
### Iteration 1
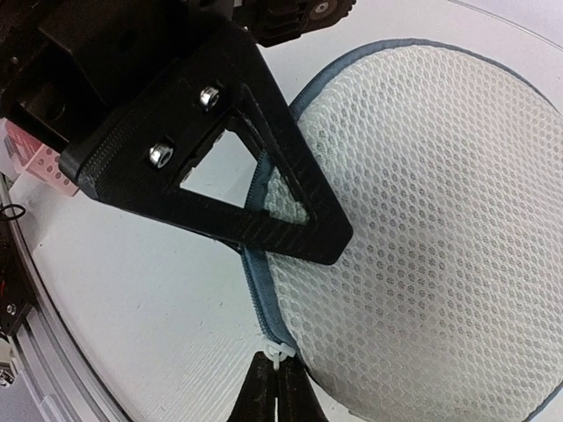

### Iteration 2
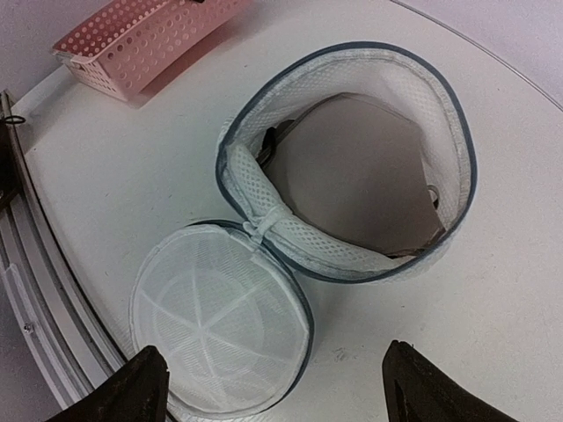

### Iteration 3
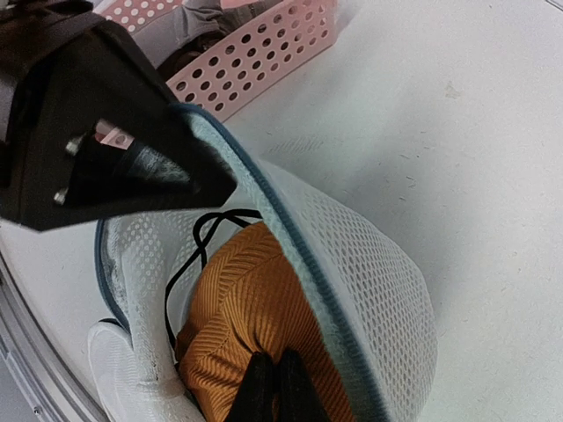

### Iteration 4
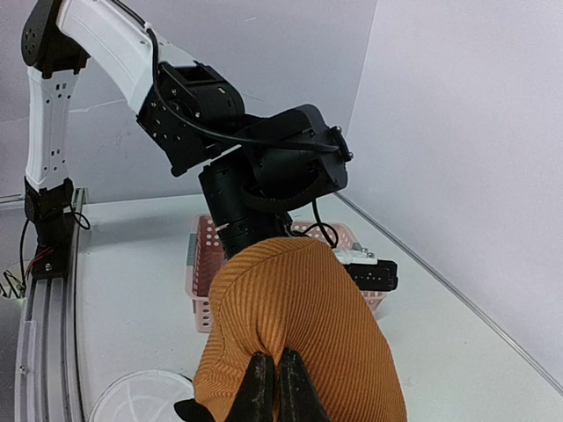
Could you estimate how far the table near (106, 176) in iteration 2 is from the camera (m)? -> about 0.317 m
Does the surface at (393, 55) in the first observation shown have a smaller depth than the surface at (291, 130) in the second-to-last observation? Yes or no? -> yes
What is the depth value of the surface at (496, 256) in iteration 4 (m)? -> about 0.528 m
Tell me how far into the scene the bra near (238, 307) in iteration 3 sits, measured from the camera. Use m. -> about 0.099 m
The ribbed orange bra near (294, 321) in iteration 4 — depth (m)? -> about 0.093 m
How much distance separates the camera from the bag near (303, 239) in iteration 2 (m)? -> about 0.189 m
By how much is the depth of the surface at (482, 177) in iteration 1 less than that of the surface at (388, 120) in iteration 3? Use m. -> 0.130 m
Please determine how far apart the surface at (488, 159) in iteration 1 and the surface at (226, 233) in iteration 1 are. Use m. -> about 0.106 m
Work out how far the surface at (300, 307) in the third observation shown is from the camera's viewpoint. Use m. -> about 0.099 m
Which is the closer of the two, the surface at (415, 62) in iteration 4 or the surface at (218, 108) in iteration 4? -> the surface at (218, 108) in iteration 4
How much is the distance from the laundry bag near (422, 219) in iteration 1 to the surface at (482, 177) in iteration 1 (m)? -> about 0.035 m
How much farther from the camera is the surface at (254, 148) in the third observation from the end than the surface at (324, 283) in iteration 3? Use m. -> 0.148 m
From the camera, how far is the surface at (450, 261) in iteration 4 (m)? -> about 0.634 m
